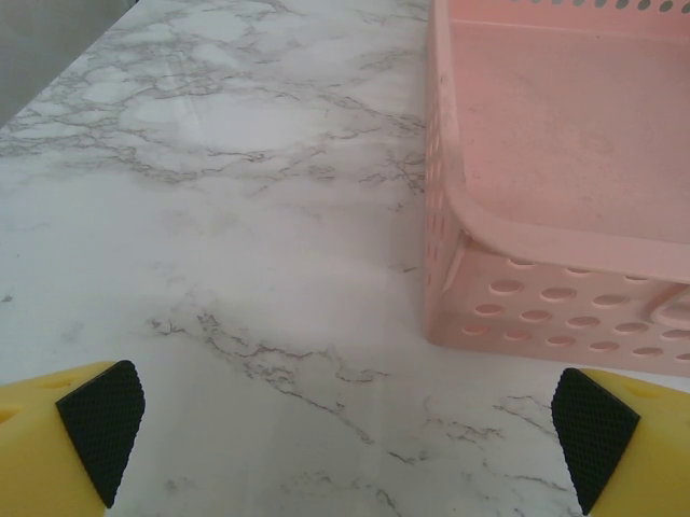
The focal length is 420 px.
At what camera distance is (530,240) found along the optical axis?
0.306ft

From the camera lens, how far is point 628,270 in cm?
9.0

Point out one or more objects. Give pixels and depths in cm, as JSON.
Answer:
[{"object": "pink basket", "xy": [539, 215], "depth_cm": 20.3}]

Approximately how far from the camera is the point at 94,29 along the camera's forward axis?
33.9 cm

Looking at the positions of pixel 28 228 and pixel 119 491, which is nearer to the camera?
pixel 119 491

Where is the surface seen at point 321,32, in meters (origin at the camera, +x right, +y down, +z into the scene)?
(-0.016, -0.166, 0.308)

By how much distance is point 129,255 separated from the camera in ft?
0.625

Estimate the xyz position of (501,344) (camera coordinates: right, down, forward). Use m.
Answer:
(0.058, 0.032, 0.154)

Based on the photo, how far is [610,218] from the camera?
0.202 meters

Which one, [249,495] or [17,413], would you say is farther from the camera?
[249,495]

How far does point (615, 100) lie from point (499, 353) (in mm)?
197

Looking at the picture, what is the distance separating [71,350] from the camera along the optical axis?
0.164 metres

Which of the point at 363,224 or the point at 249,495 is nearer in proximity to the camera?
the point at 249,495

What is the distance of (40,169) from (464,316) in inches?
8.96

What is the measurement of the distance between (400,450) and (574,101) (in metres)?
0.232

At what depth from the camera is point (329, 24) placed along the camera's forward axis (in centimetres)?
31.6

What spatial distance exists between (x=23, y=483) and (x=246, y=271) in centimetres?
12.6

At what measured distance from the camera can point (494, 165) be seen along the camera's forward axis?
0.729ft
